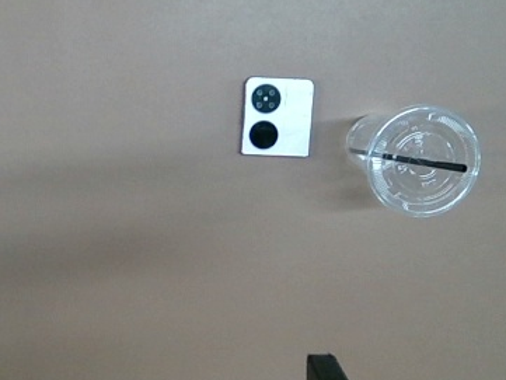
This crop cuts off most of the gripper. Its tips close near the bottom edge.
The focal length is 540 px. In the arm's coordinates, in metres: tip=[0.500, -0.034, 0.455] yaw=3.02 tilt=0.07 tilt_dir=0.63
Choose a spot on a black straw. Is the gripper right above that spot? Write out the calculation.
Black straw: pixel (461, 168)
Spot straight below the gripper: (189, 154)
Error right in the image ≈ 0.227 m
Error up in the image ≈ 0.011 m (measured in the arm's xy plane; from this camera angle, the point appears below the landing spot)
Image right, in the arm's axes = (cos(yaw), sin(yaw)) = (cos(3.02), sin(3.02)) = (-0.993, 0.121)
Image up, in the arm's axes = (-sin(yaw), cos(yaw)) = (-0.121, -0.993)
Move = error right · image right + error up · image up = 0.227 · (-0.993, 0.121) + 0.011 · (-0.121, -0.993) = (-0.227, 0.017) m
Target = tip + move = (0.500, -0.034) + (-0.227, 0.017) = (0.273, -0.017) m
Length of the move = √((-0.227)² + 0.017²) = 0.228 m
Lined up (within 0.02 m)? 0.228 ≥ 0.02, so no
